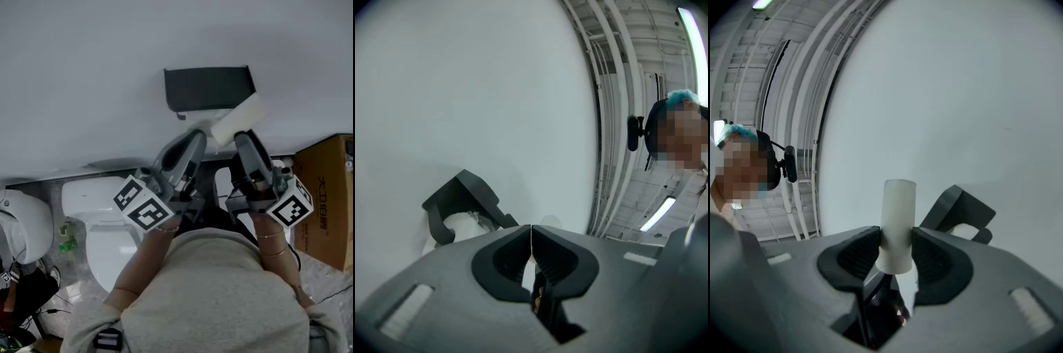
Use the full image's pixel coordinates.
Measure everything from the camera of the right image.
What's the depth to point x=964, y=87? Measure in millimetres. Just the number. 160
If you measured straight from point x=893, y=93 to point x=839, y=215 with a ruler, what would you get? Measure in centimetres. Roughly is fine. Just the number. 89
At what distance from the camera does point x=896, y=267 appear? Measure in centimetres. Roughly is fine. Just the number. 10
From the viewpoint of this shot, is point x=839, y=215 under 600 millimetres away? no
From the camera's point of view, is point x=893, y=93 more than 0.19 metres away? yes
